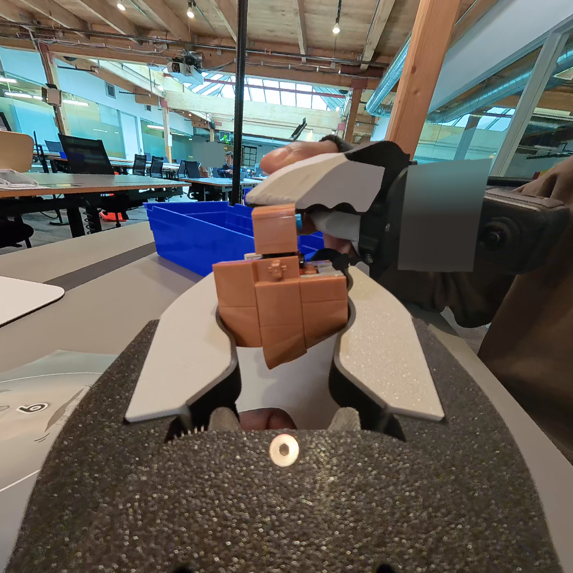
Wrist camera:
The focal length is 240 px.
Query: Compute the norm of the vector from the spot at 319,306 to the spot at 133,285. (Unit: metres) Tell me briefly.
Result: About 0.38 m apart.
Query: Compute the norm of the vector from the spot at 73,205 to the spot at 494,128. (Unit: metres) Tell me briefly.
Result: About 4.45 m apart.
Query: Compute the norm of the vector from the spot at 315,244 to the spot at 158,195. (Unit: metres) Tell me briefly.
Result: About 2.64 m apart.
Query: Report the depth value at the spot at 158,195. (Unit: metres) Tell me briefly.
Result: That's 2.53 m.
Query: Give the depth of the spot at 133,285 relative to the camera. (Unit: metres) Tell me briefly.
Result: I'd estimate 0.38 m.
Query: Which is the far one, the spot at 73,205 or the spot at 319,306? Tell me briefly.
Result: The spot at 73,205 is farther.
Query: camera distance: the spot at 494,128 less than the spot at 234,174? Reply YES or NO.
Result: NO.
